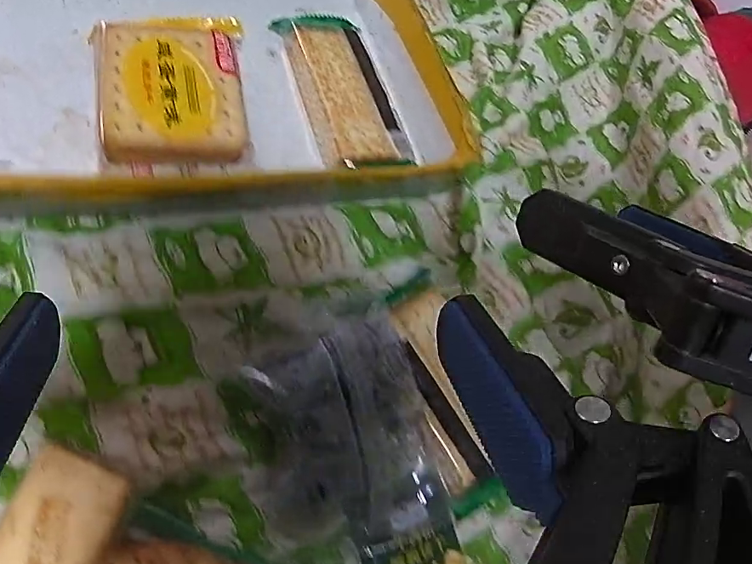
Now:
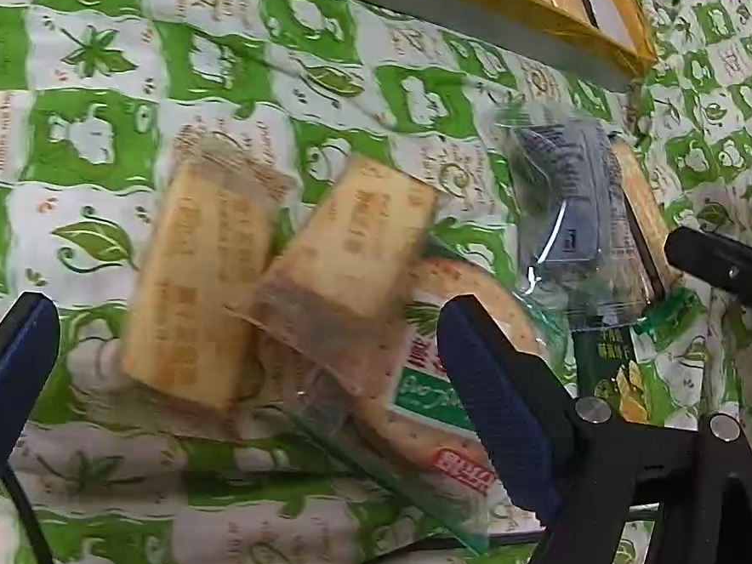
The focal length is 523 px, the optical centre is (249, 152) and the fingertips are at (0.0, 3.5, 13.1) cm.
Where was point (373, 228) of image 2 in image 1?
[53, 540]
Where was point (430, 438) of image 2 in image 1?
out of view
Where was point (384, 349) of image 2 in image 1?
out of view
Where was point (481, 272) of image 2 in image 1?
[201, 548]
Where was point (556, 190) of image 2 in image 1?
[297, 443]
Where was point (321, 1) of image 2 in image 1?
out of view
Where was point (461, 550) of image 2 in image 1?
out of view
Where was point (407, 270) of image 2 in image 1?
out of view
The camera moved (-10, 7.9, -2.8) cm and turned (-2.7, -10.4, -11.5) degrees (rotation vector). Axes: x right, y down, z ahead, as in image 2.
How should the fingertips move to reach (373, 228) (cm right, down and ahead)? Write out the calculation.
In image 1: (53, 540)
Lens distortion: too large to triangulate
Estimated depth ≈ 16.6 cm
Right of the camera = (x - centre x) × depth / focal length = (373 - 249) × 16.6 / 523 = 3.9 cm
Down from the camera = (y - centre y) × depth / focal length = (228 - 152) × 16.6 / 523 = 2.4 cm
Offset = (right, down, depth) - fingertips = (3.9, 2.4, 16.6) - (0.0, 3.5, 13.1) = (3.9, -1.1, 3.5) cm
Would closing now pinch that exact spot? no
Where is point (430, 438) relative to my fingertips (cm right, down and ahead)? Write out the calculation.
In image 1: out of view, so can't triangulate
Estimated depth ≈ 12.6 cm
Right of the camera ≈ 5.1 cm
Down from the camera ≈ 8.1 cm
Offset = (right, down, depth) - fingertips = (5.1, 8.1, 12.6) - (0.0, 3.5, 13.1) = (5.1, 4.6, -0.5) cm
Would closing now pinch that exact spot? no
